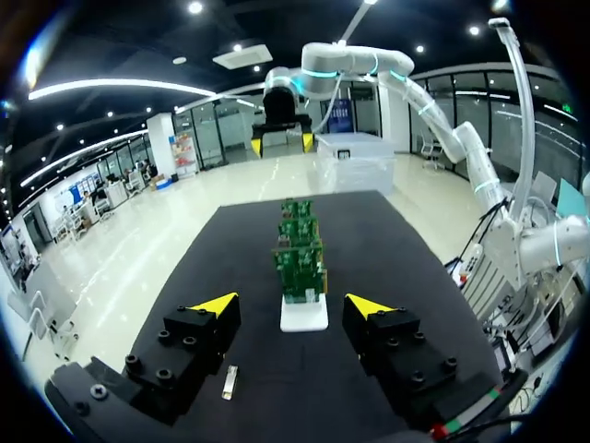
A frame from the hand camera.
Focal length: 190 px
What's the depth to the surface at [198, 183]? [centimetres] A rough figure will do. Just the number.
446

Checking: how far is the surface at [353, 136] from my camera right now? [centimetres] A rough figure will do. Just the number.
287

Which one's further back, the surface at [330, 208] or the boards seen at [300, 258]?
surface at [330, 208]

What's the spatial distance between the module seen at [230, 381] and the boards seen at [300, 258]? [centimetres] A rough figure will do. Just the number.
22

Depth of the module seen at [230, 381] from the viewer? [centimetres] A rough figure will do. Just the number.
21

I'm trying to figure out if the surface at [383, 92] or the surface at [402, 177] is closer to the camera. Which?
surface at [402, 177]

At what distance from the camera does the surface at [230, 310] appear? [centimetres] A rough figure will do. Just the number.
9

